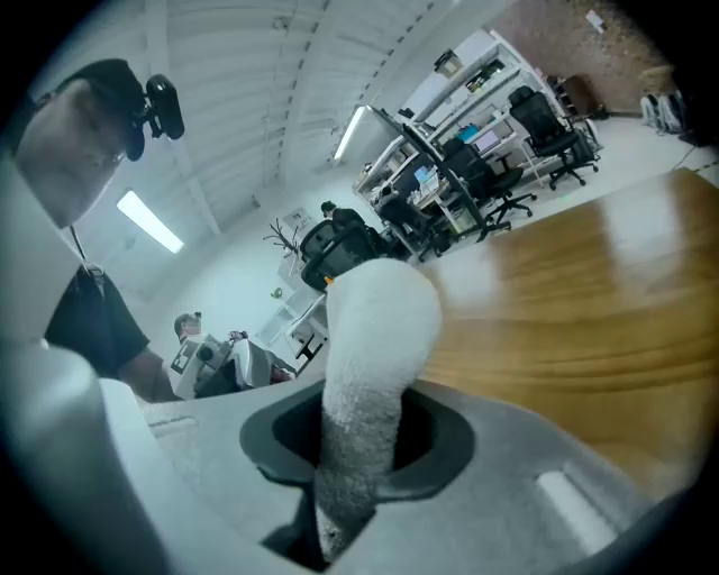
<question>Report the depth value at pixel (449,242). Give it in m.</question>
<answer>That's 2.32 meters.</answer>
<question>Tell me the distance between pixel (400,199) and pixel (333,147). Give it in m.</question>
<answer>I'd say 2.58 meters.</answer>
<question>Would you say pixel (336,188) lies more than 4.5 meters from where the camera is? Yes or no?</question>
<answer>no</answer>
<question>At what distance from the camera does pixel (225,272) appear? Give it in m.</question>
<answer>2.37 meters.</answer>
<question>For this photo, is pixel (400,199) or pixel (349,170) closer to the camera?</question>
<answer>Pixel (400,199) is closest.</answer>
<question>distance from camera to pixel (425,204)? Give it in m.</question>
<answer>That's 2.11 meters.</answer>
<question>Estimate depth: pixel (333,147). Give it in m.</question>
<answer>That's 3.19 meters.</answer>
